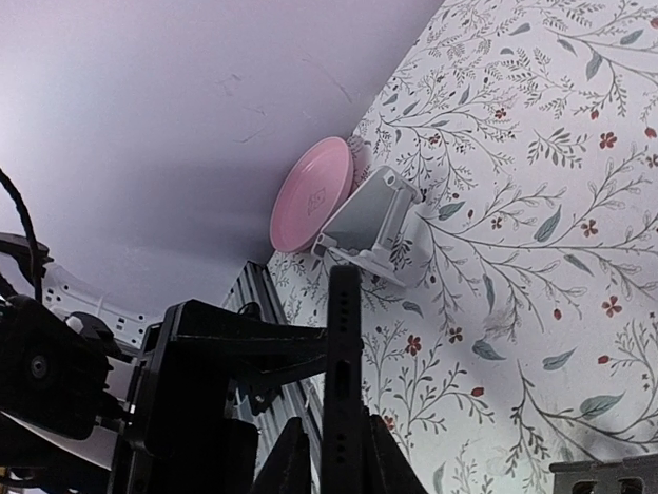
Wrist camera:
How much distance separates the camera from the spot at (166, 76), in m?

About 0.49 m.

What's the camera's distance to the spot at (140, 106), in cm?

About 50 cm.

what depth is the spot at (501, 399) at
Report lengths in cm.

About 23 cm.

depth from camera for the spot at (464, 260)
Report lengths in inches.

About 12 in.

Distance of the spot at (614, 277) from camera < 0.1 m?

No.

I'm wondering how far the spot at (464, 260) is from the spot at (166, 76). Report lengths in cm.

About 51 cm.

